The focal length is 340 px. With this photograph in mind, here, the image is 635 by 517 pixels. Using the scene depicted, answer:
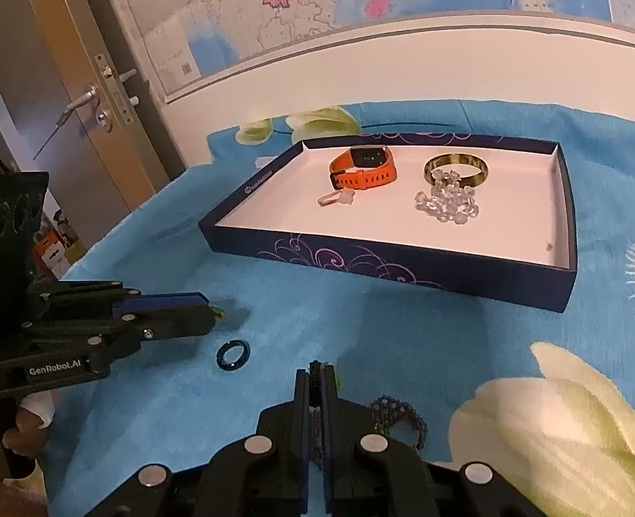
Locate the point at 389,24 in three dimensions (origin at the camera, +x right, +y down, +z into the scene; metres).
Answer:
(0.088, -0.289, 0.333)

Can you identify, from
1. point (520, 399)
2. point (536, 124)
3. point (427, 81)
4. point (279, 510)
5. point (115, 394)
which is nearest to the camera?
point (279, 510)

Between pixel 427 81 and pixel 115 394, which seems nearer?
pixel 115 394

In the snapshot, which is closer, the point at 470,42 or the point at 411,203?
the point at 411,203

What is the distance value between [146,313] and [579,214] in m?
0.310

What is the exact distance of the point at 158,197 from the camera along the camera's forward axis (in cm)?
51.1

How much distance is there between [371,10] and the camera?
33.0cm

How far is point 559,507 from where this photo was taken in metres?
0.079

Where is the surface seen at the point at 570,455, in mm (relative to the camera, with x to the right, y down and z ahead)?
(109, 79, 94)

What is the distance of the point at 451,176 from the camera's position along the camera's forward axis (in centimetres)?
26.1

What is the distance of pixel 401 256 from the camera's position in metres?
0.193

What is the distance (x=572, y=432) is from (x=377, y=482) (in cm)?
10.8

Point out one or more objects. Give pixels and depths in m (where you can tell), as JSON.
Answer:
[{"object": "blue cloth", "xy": [419, 334], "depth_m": 0.174}, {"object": "dark blue ring", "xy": [233, 354]}, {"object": "purple bead bracelet", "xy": [399, 413]}]

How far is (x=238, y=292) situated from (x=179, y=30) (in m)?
0.543

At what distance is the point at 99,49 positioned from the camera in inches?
17.63

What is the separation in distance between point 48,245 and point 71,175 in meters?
2.373

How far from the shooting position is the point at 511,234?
21.2cm

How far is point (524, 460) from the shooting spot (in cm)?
10.2
